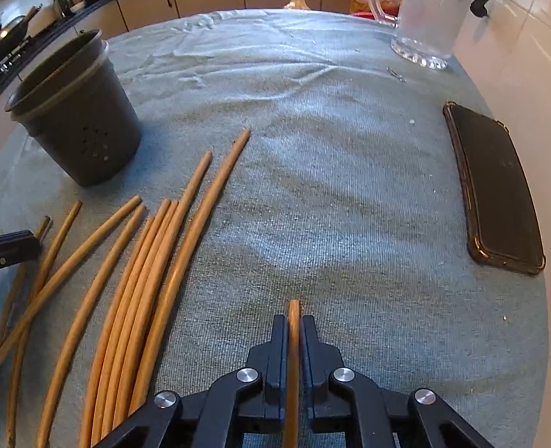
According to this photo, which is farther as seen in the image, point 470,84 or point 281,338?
point 470,84

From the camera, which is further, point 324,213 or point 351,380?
point 324,213

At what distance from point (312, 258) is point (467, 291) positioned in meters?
0.099

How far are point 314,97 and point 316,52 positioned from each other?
0.096 meters

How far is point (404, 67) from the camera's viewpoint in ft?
0.764

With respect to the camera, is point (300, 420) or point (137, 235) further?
point (137, 235)

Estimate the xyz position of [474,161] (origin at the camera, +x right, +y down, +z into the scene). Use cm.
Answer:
(15.5, -5.5, 16.0)

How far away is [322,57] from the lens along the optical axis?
23.6cm

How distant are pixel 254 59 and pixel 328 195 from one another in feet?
0.601

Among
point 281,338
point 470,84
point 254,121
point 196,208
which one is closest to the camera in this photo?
point 281,338

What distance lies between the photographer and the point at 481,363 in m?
0.102

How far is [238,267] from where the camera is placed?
0.138 meters

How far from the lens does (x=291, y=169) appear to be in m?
0.165

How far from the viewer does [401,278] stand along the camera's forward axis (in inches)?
5.13

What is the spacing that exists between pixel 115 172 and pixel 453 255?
24.5cm

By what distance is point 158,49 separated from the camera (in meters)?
0.280

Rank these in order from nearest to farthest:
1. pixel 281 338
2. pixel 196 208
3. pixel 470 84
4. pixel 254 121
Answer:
pixel 281 338, pixel 196 208, pixel 254 121, pixel 470 84

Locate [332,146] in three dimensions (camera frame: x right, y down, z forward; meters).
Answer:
(0.039, -0.054, 0.175)

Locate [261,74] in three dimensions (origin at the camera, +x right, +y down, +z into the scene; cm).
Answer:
(-1.5, -14.2, 22.0)

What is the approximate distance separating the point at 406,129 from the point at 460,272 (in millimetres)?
119

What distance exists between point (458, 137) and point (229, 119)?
186 mm

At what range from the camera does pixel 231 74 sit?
0.735 feet

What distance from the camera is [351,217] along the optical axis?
15.0cm
